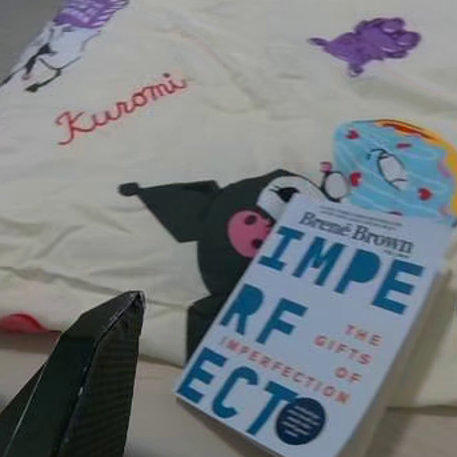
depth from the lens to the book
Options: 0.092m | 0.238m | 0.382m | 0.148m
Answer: 0.382m
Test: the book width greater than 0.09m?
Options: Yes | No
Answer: Yes
